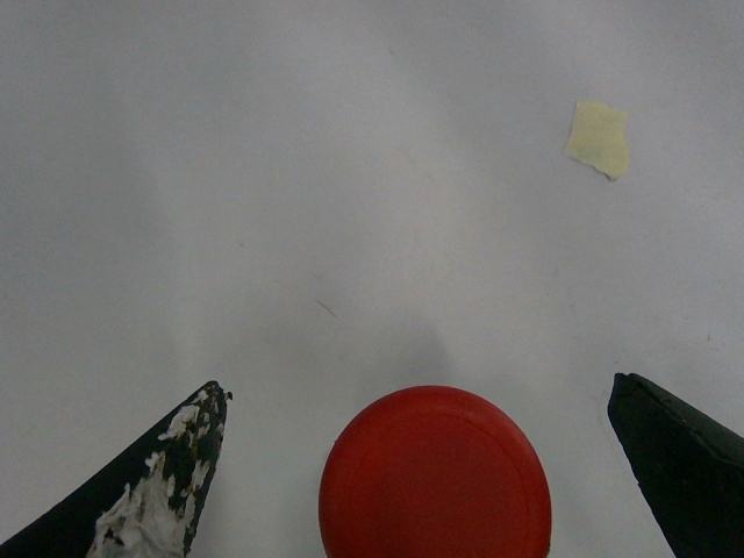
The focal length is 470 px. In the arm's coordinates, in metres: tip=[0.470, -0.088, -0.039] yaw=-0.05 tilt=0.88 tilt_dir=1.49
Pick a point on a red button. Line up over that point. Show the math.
Red button: pixel (435, 477)
Spot straight below the gripper: (424, 396)
Error right in the picture ≈ -0.002 m
Error up in the picture ≈ -0.015 m
Picture right, in the arm's axes = (cos(yaw), sin(yaw)) = (cos(-0.05), sin(-0.05)) = (0.999, -0.050)
Picture up, in the arm's axes = (-sin(yaw), cos(yaw)) = (0.050, 0.999)
Move = error right × picture right + error up × picture up = -0.002 × (0.999, -0.050) + (-0.015) × (0.050, 0.999) = (-0.003, -0.015) m
New position = tip + move = (0.470, -0.088) + (-0.003, -0.015) = (0.467, -0.103) m
Length of the move = √((-0.003)² + (-0.015)²) = 0.015 m
Lined up before moving (within 0.02 m)? 0.015 < 0.02, so yes
